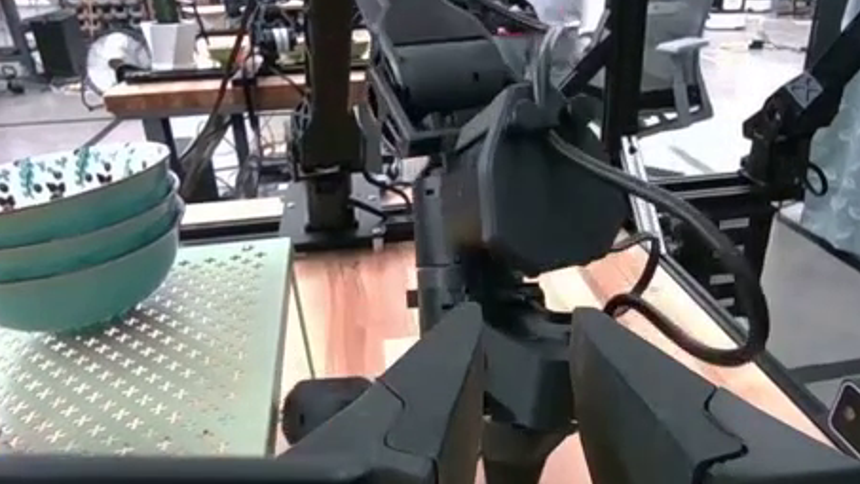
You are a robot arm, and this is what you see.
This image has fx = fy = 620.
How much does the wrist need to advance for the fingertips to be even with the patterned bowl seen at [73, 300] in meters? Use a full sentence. To be level with the patterned bowl seen at [73, 300], the gripper must still advance 0.177 m.
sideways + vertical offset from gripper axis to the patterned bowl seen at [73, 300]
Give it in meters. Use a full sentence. Aligning the claw with the patterned bowl seen at [73, 300] in the gripper's frame takes 0.214 m to the left and 0.081 m down.
